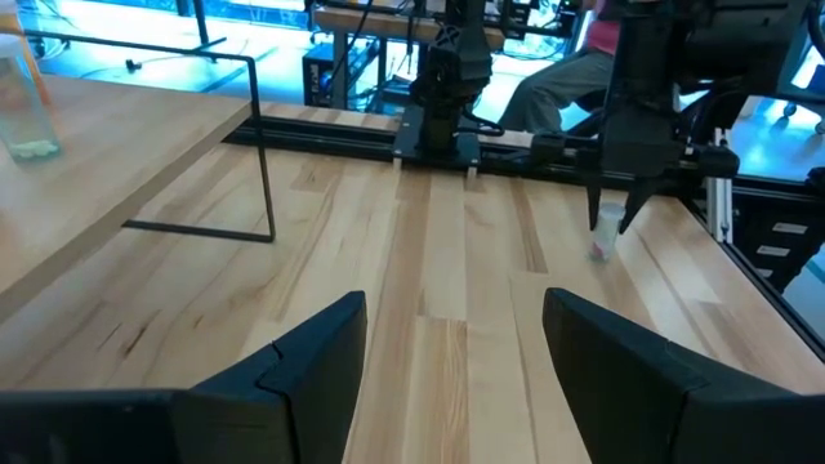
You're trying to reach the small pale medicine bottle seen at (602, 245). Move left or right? right
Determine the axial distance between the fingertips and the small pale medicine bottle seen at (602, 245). about 33.1 cm
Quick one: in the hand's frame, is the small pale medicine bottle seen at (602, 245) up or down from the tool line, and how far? down: 11.0 cm
